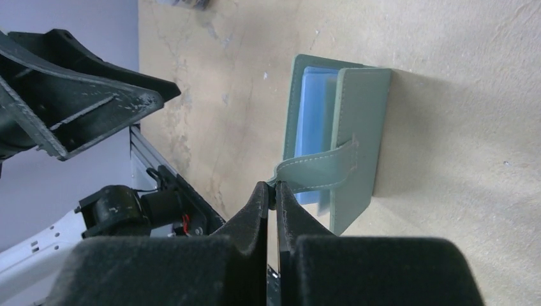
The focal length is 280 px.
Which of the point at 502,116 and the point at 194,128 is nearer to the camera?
the point at 502,116

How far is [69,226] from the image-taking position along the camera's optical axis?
0.39m

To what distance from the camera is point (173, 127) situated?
502mm

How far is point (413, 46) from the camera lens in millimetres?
188

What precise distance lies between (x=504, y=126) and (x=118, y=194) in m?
0.47

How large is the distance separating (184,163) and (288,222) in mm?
441

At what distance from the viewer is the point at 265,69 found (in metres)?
0.30

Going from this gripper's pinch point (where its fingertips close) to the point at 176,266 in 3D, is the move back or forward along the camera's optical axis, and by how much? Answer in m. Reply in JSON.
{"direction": "back", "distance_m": 0.118}

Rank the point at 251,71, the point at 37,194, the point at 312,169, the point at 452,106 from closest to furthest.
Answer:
the point at 312,169, the point at 452,106, the point at 251,71, the point at 37,194

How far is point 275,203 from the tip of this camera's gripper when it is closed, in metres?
0.03

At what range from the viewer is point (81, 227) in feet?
1.28

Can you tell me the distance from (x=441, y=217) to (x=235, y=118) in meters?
0.25

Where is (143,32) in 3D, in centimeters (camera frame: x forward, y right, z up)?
(53.7, -25.8, 24.6)

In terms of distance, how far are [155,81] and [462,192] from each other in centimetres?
26.9

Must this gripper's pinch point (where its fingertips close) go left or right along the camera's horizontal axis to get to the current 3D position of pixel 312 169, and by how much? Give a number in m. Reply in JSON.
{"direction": "right", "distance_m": 0.022}

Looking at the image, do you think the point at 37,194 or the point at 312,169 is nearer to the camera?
the point at 312,169

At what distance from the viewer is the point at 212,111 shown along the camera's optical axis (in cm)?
39.4

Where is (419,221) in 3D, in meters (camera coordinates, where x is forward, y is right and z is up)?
(0.204, 0.106, -0.047)

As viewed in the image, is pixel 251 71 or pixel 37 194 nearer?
pixel 251 71

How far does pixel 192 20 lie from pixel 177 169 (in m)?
0.26

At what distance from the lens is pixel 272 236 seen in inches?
3.12

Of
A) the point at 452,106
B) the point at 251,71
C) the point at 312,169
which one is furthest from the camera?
the point at 251,71

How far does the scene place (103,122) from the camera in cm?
21.3

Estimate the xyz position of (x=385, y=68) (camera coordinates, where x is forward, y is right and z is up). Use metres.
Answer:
(0.195, 0.077, 0.063)

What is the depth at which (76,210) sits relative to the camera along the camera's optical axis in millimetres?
401

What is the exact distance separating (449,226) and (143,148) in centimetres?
62.9

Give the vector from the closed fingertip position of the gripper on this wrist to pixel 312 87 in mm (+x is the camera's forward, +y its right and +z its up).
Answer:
(27, 25, 60)
